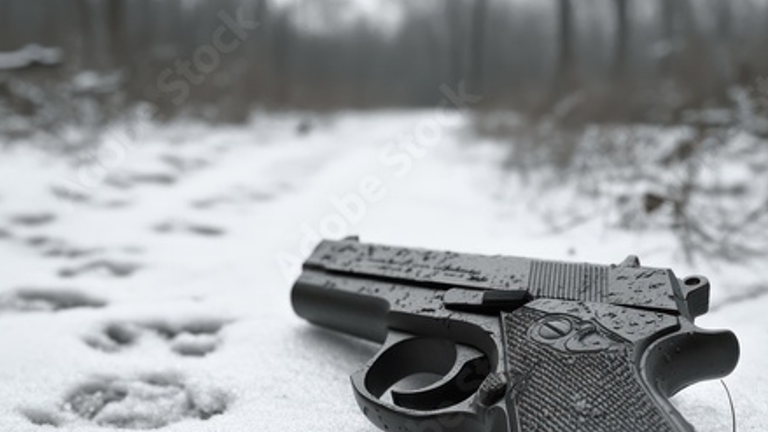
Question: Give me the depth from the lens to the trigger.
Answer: approx. 30.5 cm

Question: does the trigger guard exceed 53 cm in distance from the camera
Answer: no

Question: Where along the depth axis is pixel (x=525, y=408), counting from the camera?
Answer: approx. 27.0 cm

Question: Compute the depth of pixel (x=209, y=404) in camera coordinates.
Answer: approx. 35.1 cm

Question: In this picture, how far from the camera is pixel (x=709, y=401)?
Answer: approx. 34.0 cm

